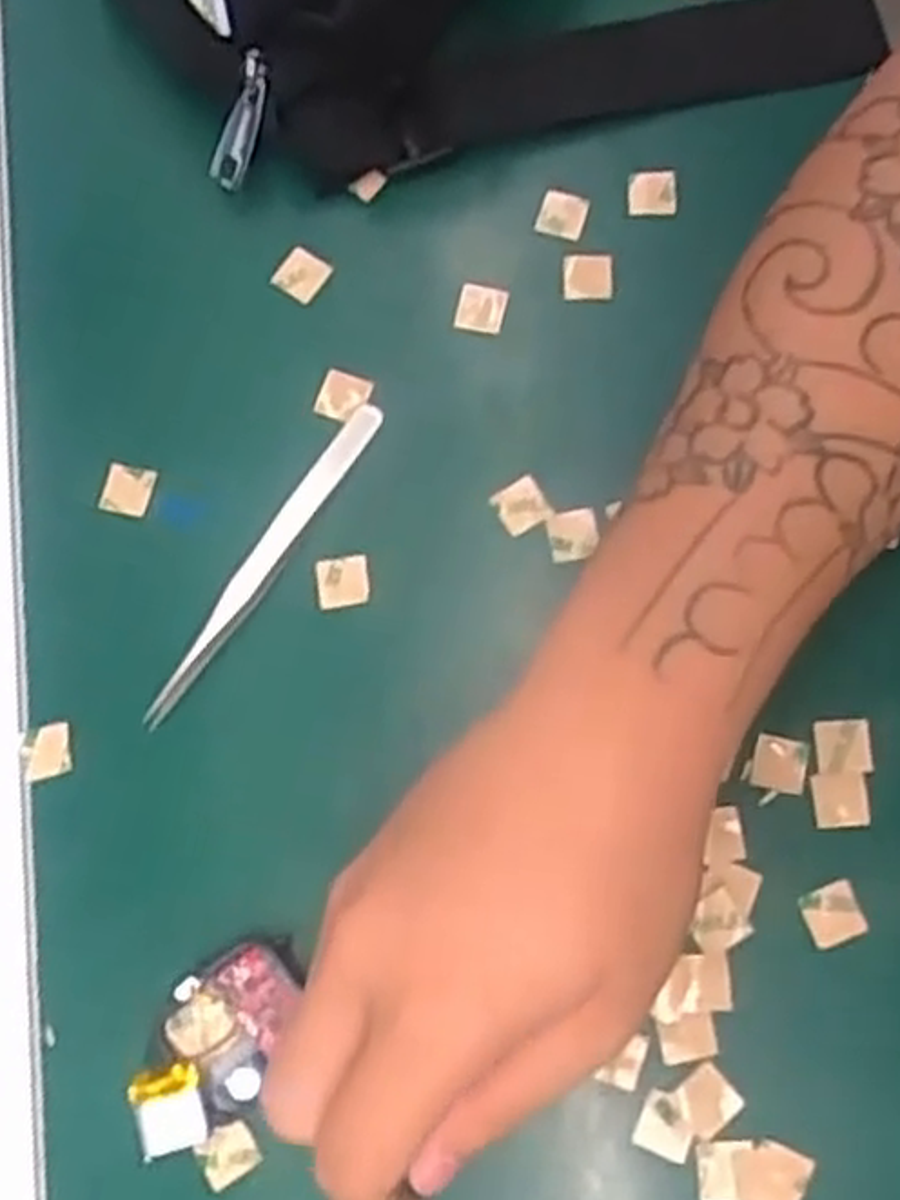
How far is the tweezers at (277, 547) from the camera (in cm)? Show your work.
Edges: (374, 406), (147, 728)
Physical size parallel to the image plane ≈ 12.2 cm
Size in pixels = √((374 − 147)² + (728 − 406)²) = 394 px
Focal length ≈ 1260 px
Distance = focal length × physical size / size in pixels = 1260 × 12.2 / 394 = 39.0 cm
